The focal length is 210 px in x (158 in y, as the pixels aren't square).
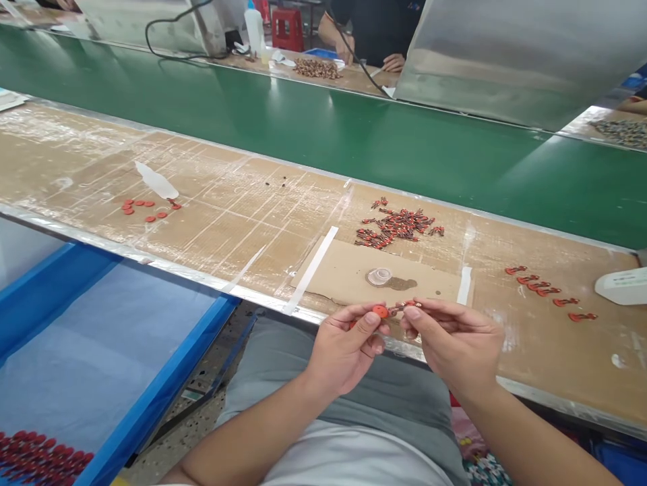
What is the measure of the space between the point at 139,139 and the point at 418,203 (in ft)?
2.49

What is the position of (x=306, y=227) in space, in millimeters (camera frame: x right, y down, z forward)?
(-35, -43, 437)

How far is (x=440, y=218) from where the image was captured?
0.48 metres

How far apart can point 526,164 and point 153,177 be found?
3.350 feet

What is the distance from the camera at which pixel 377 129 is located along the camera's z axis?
2.639 feet

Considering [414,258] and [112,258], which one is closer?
[414,258]

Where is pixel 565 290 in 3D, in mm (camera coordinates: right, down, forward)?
(459, 120, 399)

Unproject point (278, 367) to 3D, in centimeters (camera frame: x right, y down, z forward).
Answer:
(-9.1, 33.2, 41.4)

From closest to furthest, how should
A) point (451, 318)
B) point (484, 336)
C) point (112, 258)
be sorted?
point (484, 336), point (451, 318), point (112, 258)

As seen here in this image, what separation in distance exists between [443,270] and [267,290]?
326 millimetres

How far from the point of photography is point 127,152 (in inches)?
21.45

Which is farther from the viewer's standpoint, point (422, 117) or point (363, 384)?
point (422, 117)

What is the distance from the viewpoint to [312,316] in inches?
13.21

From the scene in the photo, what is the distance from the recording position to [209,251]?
396 millimetres

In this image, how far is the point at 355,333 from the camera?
8.88 inches

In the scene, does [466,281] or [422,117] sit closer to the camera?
[466,281]

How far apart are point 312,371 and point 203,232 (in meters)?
0.37

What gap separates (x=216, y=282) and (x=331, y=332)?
233 mm

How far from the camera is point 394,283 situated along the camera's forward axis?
0.37 metres

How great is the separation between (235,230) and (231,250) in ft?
0.19

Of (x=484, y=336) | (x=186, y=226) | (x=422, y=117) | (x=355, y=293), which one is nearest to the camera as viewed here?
(x=484, y=336)

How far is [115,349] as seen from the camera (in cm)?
49.3

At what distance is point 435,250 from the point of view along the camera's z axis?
1.401 ft
